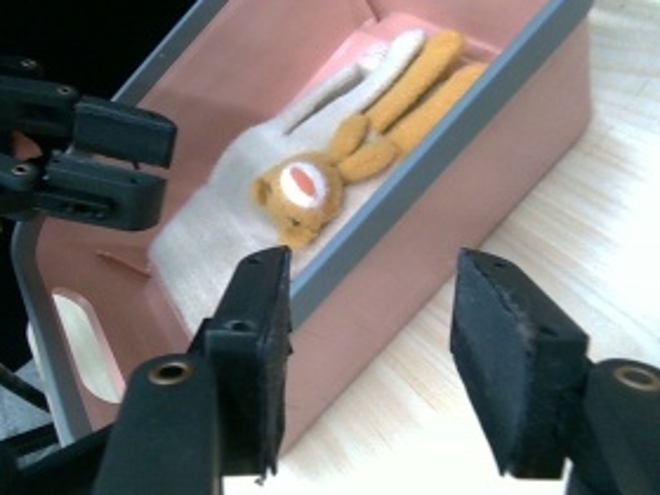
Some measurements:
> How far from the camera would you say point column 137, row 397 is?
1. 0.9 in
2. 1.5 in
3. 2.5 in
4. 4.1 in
3
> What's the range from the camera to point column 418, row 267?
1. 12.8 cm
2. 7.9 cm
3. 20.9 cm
3
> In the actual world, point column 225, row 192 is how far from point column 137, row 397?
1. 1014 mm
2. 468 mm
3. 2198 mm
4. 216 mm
4
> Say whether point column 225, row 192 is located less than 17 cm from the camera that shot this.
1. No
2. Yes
1
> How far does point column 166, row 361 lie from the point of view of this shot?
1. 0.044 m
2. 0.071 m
2
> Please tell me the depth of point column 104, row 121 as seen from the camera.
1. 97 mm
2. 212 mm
2
